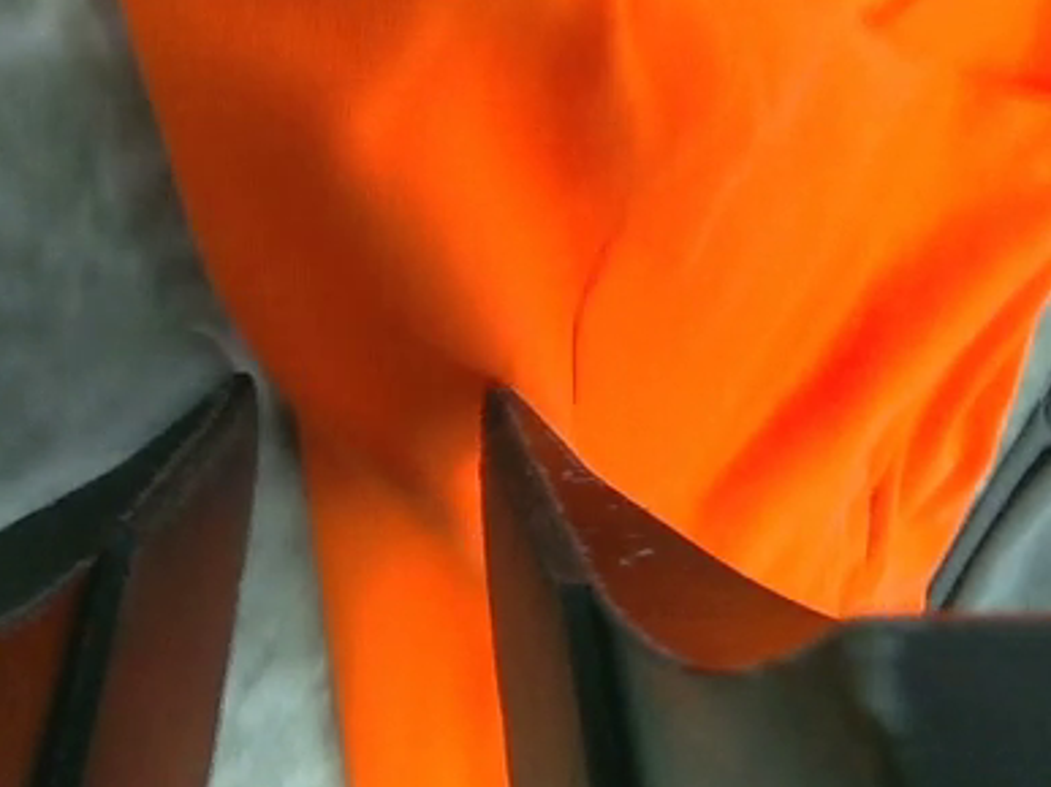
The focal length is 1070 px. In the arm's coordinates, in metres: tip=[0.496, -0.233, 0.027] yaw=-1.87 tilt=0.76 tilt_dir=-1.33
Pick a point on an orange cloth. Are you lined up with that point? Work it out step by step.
Orange cloth: at (666, 85)
Spot straight below the gripper: (349, 395)
Gap right in the image ≈ 0.055 m
Gap up in the image ≈ 0.036 m
Image right, in the arm's axes = (cos(yaw), sin(yaw)) = (cos(-1.87), sin(-1.87)) = (-0.295, -0.956)
Image up, in the arm's axes = (-sin(yaw), cos(yaw)) = (0.956, -0.295)
Move = gap right × image right + gap up × image up = 0.055 × (-0.295, -0.956) + 0.036 × (0.956, -0.295) = (0.018, -0.063) m
Target = tip + move = (0.496, -0.233) + (0.018, -0.063) = (0.514, -0.296) m
Length of the move = √(0.018² + (-0.063)²) = 0.066 m
Lined up (within 0.02 m)? 0.066 ≥ 0.02, so no
